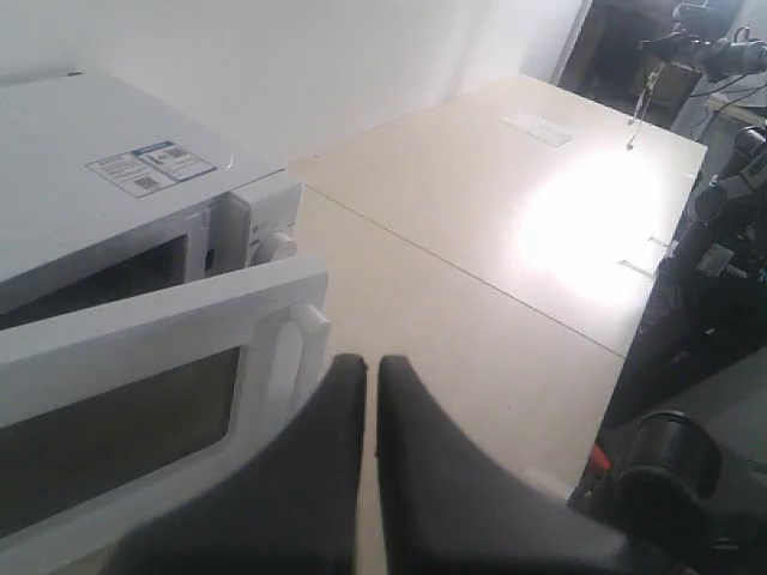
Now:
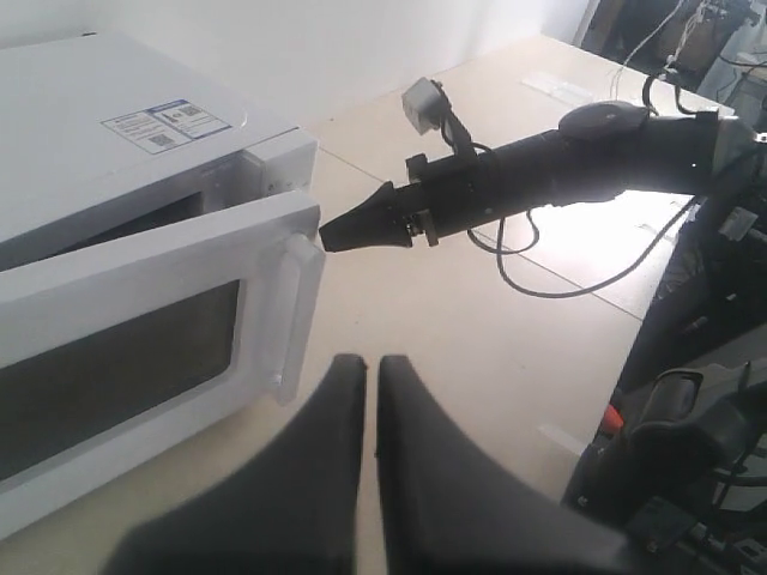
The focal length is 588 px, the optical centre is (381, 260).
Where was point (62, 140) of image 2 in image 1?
[45, 183]
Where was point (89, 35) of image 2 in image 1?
[74, 75]
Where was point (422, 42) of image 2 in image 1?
[405, 81]
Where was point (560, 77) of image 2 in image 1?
[539, 115]
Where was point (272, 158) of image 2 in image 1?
[258, 200]
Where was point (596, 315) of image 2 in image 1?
[579, 353]
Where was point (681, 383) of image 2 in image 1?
[667, 426]
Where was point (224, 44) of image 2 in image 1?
[210, 84]
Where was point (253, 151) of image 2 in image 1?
[239, 193]
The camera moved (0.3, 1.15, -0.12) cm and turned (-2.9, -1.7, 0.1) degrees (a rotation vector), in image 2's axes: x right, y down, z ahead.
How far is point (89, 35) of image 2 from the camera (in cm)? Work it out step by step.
In image 1: (74, 75)
Lens distortion: small
Without the rotation = (74, 75) rotated by (2.9, 1.7, -0.1) degrees = (90, 45)
Disparity in y = 45 - 35 = 10 px
Pixels from centre = 45 - 260 = -215 px
Depth = (focal length * move down - pixels from centre * move ahead) / disparity = (588 * 1.15 - (-215) * (-0.12)) / 10 = (676.2 - 25.8) / 10 = 650.4 / 10 = 65.0 cm
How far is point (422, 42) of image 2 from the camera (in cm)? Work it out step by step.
In image 1: (405, 81)
Lens distortion: small
Without the rotation = (405, 81) rotated by (2.9, 1.7, -0.1) degrees = (423, 48)
Disparity in y = 48 - 42 = 6 px, too small to triangulate
Depth by eye ≈ 130.8 cm
